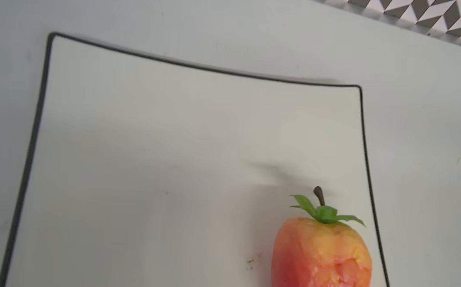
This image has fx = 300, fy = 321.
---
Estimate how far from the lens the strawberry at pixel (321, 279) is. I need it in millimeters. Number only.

147

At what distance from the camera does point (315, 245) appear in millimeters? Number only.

157

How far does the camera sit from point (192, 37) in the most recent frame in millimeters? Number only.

274

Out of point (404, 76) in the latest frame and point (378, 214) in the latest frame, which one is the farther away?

point (404, 76) in the latest frame

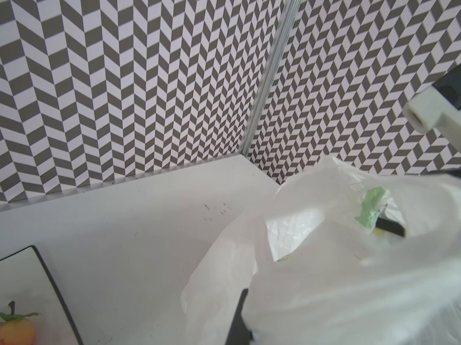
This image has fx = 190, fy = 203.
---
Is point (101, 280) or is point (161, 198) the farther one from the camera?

point (161, 198)

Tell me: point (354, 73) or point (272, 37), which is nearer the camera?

point (354, 73)

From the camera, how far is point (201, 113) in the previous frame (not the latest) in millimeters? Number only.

236

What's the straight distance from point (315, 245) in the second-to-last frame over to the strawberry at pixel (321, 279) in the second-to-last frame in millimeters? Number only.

17

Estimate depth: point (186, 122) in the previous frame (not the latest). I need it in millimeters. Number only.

230

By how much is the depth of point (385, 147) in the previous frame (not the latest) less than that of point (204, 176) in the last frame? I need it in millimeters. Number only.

343

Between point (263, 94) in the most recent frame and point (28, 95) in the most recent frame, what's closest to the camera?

point (28, 95) in the most recent frame

